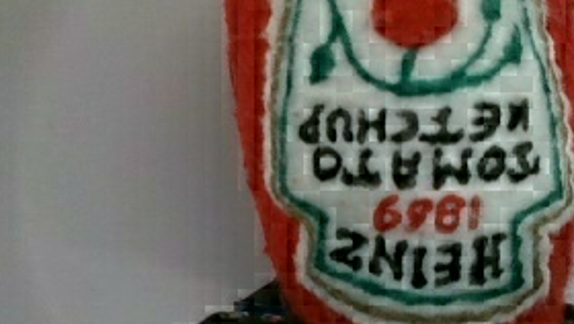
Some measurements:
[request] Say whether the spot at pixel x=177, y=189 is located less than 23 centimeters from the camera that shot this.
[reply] yes
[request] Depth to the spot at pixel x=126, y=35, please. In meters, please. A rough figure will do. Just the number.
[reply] 0.18
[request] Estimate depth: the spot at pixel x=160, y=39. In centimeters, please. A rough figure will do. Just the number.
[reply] 18
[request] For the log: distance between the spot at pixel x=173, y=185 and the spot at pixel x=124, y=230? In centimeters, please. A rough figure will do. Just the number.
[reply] 2
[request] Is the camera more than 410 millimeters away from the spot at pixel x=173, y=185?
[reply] no
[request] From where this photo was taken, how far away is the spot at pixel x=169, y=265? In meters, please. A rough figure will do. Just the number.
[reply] 0.18
